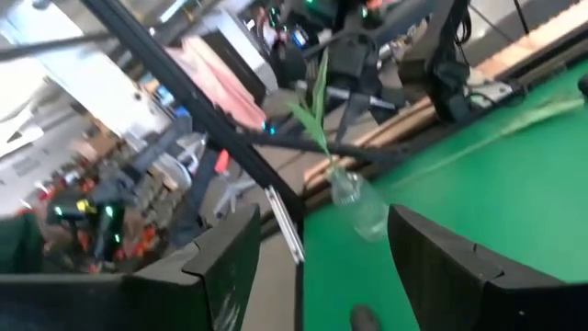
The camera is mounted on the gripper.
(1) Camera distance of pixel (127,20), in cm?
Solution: In camera coordinates, pixel (127,20) has a depth of 44.9 centimeters.
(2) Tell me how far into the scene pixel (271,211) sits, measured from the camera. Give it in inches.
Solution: The range from the camera to pixel (271,211) is 27.9 inches.
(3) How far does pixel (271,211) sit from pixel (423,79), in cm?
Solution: The vector from pixel (423,79) to pixel (271,211) has a length of 42.8 centimeters.
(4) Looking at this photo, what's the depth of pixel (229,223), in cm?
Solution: Seen from the camera, pixel (229,223) lies at a depth of 8.6 centimeters.
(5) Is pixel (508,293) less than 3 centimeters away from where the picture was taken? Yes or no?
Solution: no
